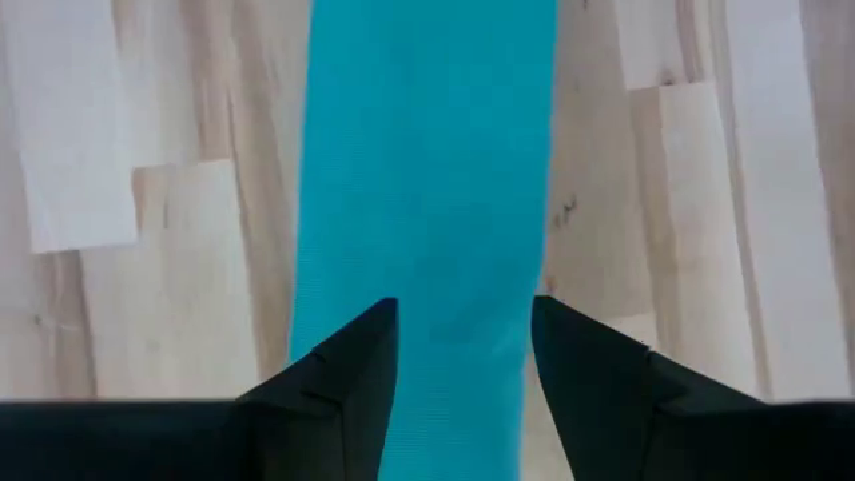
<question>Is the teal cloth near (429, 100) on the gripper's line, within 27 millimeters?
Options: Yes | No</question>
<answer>No</answer>
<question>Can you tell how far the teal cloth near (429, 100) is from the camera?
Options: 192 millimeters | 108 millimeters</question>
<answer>192 millimeters</answer>
